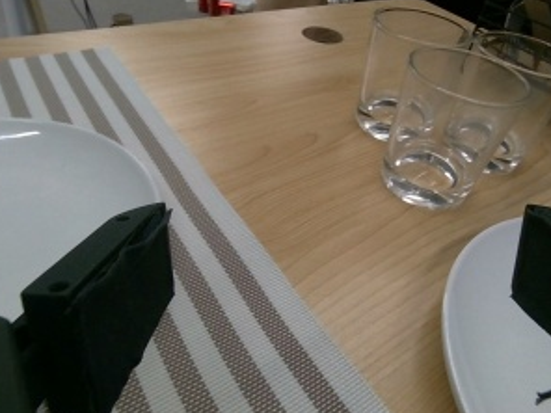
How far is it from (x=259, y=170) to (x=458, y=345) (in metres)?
0.166

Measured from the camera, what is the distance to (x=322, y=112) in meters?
0.342

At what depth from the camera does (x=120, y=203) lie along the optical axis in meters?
0.234

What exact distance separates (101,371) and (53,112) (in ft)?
0.956

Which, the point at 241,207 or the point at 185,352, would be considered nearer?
the point at 185,352

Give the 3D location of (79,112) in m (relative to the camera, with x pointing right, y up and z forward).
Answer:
(-0.145, 0.070, 0.310)

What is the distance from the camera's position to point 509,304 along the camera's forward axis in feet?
0.672

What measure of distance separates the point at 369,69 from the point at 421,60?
0.172 feet

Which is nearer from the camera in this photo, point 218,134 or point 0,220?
point 0,220

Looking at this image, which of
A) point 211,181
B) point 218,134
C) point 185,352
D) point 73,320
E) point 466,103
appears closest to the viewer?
point 73,320

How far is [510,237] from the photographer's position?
0.223 meters

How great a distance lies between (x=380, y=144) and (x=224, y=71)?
16.4 cm

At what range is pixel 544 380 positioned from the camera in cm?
17.9

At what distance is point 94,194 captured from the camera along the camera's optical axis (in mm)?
242

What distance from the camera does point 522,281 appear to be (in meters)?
0.087

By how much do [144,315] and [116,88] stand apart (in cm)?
30.4

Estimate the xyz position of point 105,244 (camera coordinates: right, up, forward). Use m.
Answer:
(-0.030, -0.007, 0.074)

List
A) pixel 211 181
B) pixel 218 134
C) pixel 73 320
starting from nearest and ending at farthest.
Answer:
1. pixel 73 320
2. pixel 211 181
3. pixel 218 134

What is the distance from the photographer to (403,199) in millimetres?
269

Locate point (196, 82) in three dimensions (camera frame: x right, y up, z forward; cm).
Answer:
(-6.8, 10.9, 35.9)

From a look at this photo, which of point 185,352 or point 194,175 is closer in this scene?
point 185,352

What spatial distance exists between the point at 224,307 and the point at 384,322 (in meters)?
0.081

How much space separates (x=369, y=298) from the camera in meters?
0.211
